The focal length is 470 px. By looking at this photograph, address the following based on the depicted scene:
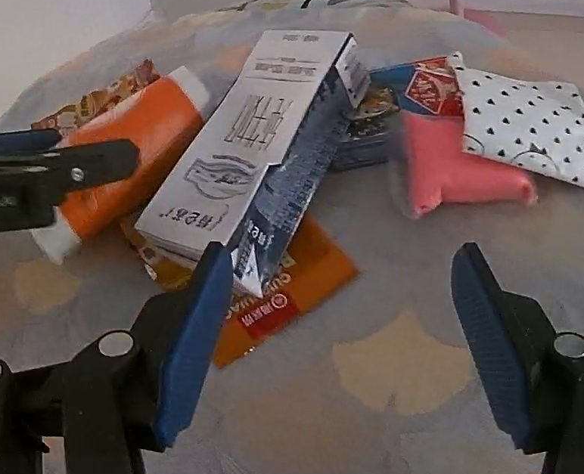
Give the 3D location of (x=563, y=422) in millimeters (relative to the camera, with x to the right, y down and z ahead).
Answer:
(45, 35, 67)

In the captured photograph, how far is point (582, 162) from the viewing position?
191mm

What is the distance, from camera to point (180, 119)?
0.743 ft

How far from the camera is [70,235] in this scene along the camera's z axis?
207 millimetres

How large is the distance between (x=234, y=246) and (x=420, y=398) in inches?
3.68

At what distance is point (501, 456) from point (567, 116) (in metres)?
0.16

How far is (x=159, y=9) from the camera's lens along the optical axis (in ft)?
7.13

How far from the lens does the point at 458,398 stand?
16.5 cm

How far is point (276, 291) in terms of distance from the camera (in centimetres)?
20.7

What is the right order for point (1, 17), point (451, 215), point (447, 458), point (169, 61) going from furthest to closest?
point (1, 17)
point (169, 61)
point (451, 215)
point (447, 458)

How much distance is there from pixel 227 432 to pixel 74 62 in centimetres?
35.1

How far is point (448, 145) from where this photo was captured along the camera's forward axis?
200mm

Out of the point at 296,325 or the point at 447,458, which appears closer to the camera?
the point at 447,458

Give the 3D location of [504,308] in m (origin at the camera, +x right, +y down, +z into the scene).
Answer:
(0.046, 0.017, 0.095)

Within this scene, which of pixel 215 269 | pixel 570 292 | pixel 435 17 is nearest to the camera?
pixel 215 269

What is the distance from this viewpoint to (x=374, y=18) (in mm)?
315

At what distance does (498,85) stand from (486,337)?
0.14 meters

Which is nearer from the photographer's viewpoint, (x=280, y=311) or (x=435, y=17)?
(x=280, y=311)

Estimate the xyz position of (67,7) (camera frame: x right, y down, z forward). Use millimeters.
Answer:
(-1016, -932, 1691)

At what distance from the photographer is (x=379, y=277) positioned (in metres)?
0.20

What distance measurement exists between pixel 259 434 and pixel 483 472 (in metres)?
0.09

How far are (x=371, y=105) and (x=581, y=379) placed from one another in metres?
0.19

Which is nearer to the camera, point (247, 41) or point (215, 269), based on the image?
point (215, 269)
